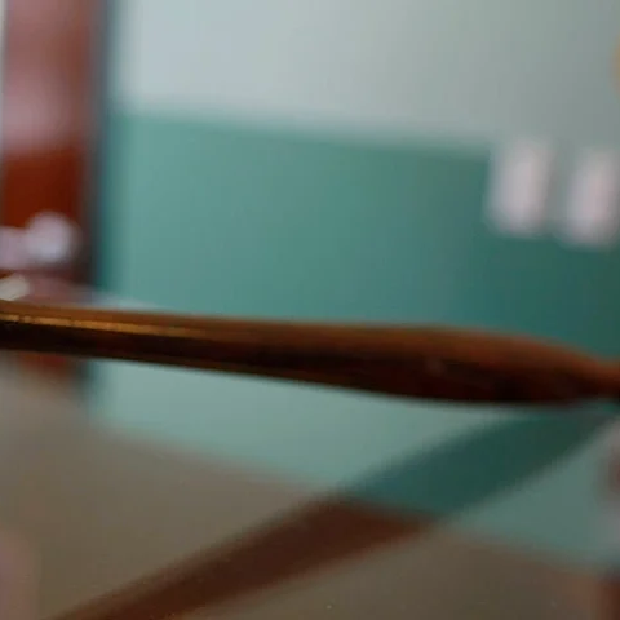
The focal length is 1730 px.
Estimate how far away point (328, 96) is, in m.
2.178
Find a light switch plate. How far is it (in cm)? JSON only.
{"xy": [521, 187], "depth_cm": 200.5}
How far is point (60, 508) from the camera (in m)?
1.070
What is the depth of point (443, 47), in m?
2.062
